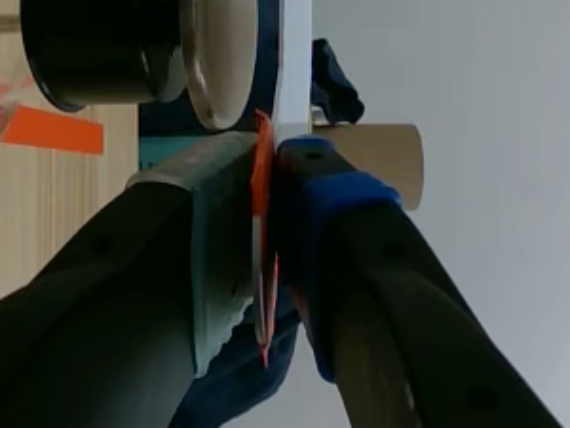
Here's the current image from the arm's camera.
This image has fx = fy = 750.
Q1. What distance separates pixel (455, 385) from the camera?
A1. 0.068 m

Q2. Is pixel (339, 12) less than 2 m away from where the picture was taken?
A2. yes

Q3. Is there a metal cap in this image?
A3. yes

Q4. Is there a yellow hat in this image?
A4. no

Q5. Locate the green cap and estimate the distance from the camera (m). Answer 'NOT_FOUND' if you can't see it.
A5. NOT_FOUND

